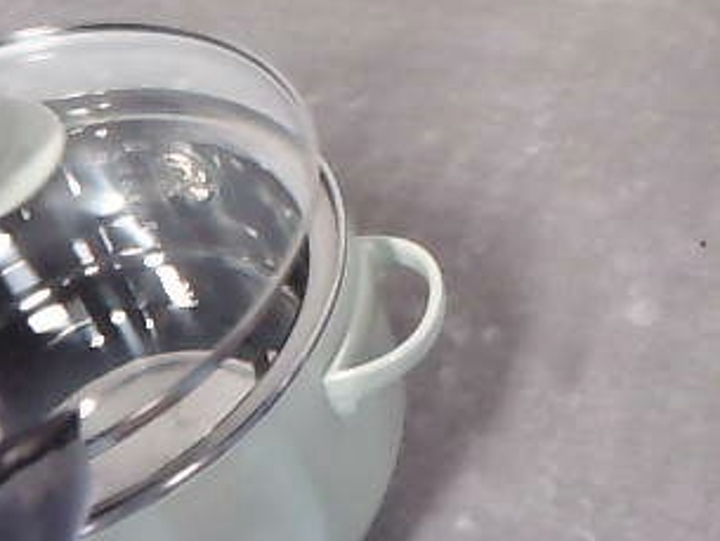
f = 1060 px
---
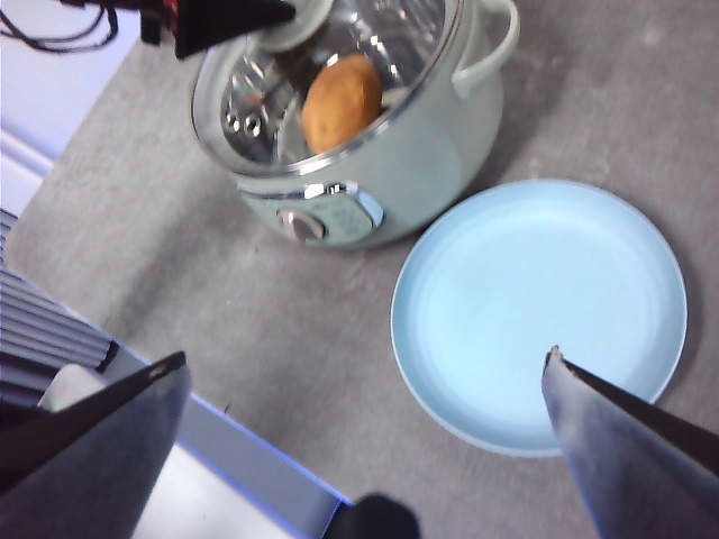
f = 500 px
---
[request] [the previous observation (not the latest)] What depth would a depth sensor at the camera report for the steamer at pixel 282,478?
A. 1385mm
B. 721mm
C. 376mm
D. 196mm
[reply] C.
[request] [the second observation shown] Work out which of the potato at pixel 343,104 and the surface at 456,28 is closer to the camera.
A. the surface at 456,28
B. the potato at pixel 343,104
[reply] A.
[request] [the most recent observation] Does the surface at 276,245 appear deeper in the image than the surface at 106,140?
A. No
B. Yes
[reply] A.
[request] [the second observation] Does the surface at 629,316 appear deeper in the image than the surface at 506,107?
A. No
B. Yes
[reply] A.
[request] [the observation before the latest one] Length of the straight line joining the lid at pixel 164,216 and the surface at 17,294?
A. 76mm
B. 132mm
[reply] A.
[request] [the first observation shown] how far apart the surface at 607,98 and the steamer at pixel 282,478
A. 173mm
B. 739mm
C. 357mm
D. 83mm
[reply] C.
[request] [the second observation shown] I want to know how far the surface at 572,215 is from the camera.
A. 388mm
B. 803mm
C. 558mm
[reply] A.
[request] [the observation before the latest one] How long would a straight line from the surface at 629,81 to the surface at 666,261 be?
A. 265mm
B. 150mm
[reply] B.
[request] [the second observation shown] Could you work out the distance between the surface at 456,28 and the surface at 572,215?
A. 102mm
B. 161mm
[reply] B.
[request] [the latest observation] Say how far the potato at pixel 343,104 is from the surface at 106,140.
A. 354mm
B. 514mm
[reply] B.
